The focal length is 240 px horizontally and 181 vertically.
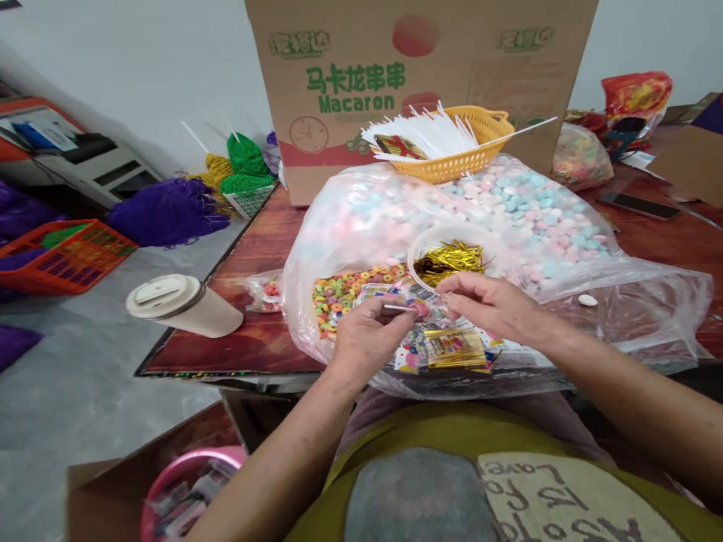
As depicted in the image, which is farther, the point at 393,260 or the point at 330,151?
the point at 330,151

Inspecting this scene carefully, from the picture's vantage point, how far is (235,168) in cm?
173.4

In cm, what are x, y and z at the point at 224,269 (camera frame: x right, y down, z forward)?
(-31.4, -0.3, 58.9)

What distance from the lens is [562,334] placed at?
16.8 centimetres

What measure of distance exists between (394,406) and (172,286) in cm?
40.9

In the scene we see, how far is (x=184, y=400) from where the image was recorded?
3.585 feet

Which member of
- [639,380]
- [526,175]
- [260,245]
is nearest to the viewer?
[639,380]

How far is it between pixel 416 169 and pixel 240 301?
48.5cm

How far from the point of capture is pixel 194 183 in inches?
75.26

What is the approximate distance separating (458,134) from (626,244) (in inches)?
18.73

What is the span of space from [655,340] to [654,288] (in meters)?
0.115

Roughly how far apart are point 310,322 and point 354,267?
0.185 meters

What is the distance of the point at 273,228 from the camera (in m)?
0.684

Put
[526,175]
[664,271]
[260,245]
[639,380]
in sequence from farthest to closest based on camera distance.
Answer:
[260,245] > [526,175] > [664,271] > [639,380]

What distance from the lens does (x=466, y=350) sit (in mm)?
328

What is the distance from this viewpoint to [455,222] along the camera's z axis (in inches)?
17.54

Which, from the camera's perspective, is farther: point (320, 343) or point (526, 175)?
point (526, 175)

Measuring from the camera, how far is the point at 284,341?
0.416m

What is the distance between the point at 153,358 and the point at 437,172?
2.193ft

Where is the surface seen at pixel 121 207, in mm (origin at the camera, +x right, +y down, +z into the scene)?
(-1661, -587, 1872)

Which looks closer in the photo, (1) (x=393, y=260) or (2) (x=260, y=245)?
(1) (x=393, y=260)

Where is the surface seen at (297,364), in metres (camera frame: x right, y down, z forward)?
(-0.099, 0.198, 0.385)

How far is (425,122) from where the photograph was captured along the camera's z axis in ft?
1.552
